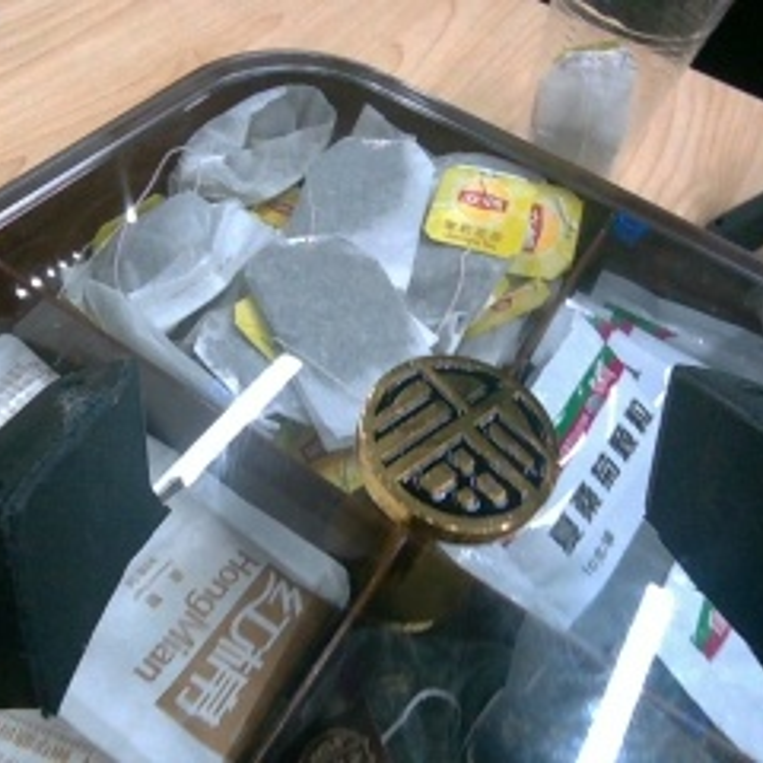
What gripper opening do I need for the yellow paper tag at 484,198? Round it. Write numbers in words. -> three centimetres
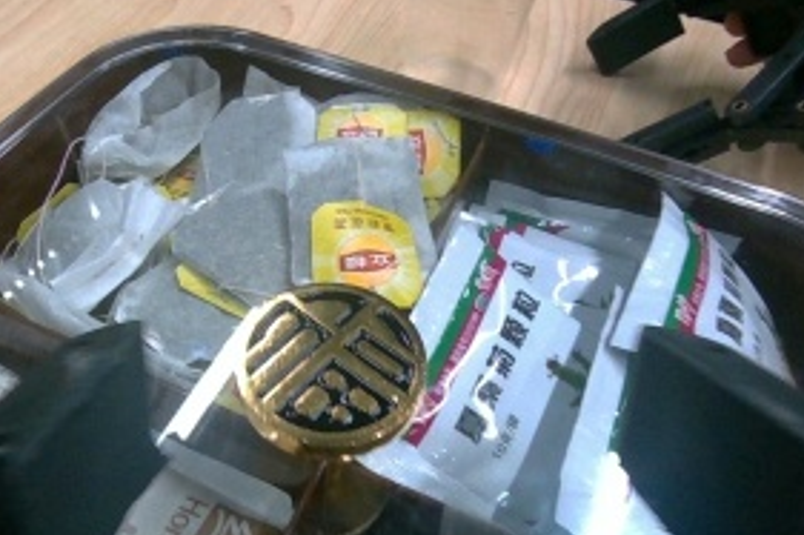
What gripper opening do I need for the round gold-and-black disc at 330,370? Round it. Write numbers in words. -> three centimetres
